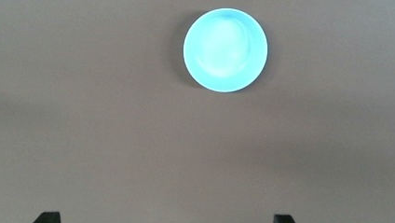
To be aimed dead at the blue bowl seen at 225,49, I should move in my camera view up.
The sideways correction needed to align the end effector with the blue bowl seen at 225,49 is 6.2 cm to the right.
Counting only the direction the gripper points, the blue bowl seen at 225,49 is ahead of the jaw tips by 40.1 cm.
